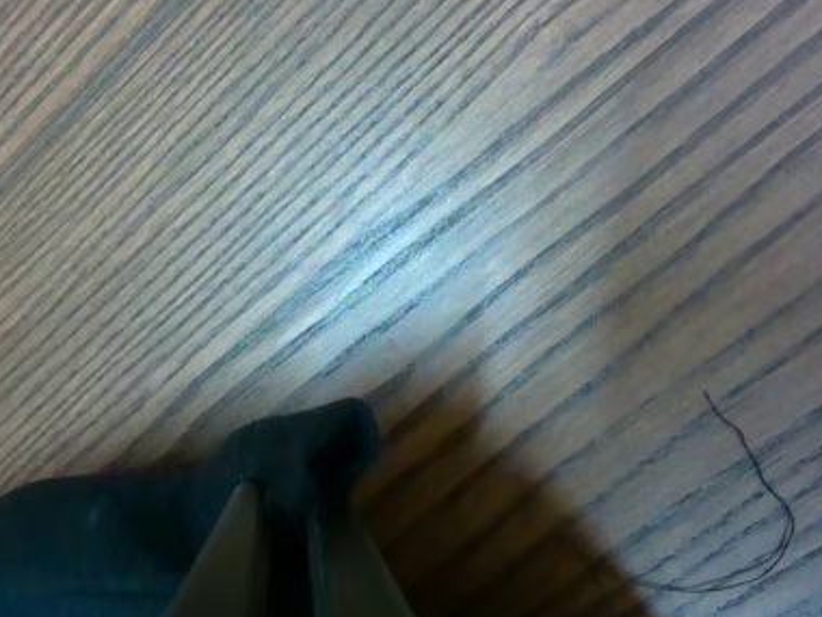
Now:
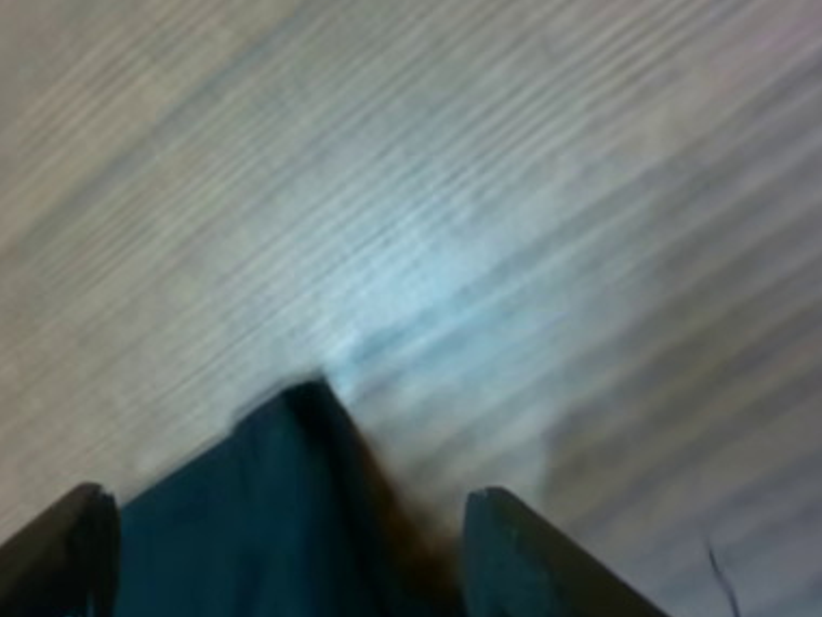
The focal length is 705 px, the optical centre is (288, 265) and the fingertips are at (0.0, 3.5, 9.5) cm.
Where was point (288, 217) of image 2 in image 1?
[276, 119]
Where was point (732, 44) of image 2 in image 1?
out of view
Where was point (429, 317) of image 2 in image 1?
[429, 202]
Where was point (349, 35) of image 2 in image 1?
out of view
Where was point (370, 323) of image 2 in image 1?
[371, 216]
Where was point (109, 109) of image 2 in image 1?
[77, 30]
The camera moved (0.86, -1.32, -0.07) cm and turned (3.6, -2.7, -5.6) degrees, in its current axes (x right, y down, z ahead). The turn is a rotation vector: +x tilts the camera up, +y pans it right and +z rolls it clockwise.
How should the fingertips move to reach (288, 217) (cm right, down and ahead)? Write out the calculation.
Match in image 1: (276, 119)
Lens distortion: small
Without the rotation = (276, 119) rotated by (-3.6, 2.7, 5.6) degrees = (321, 166)
Parallax in y = 166 - 217 = -51 px
Pixels from centre = 166 - 265 = -99 px
Depth = (focal length * move down - pixels from centre * move ahead) / parallax = (705 * (-1.32) - (-99) * (-0.07)) / (-51) = (-930.6 - 6.93) / (-51) = -937.53 / (-51) = 18.4 cm
Right of the camera = (x - centre x) * depth / focal length = (288 - 288) * 18.4 / 705 = 0.0 cm
Down from the camera = (y - centre y) * depth / focal length = (217 - 265) * 18.4 / 705 = -1.3 cm
Offset = (right, down, depth) - fingertips = (0.0, -1.3, 18.4) - (0.0, 3.5, 9.5) = (0.0, -4.8, 8.9) cm
Between the fingers? no
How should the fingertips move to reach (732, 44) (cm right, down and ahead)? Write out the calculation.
Match in image 1: out of view, so can't triangulate
Estimated depth: about 15.1 cm
Right of the camera = (x - centre x) * depth / focal length = (732 - 288) * 15.1 / 705 = 9.5 cm
Down from the camera = (y - centre y) * depth / focal length = (44 - 265) * 15.1 / 705 = -4.7 cm
Offset = (right, down, depth) - fingertips = (9.5, -4.7, 15.1) - (0.0, 3.5, 9.5) = (9.5, -8.2, 5.6) cm
Between the fingers? no
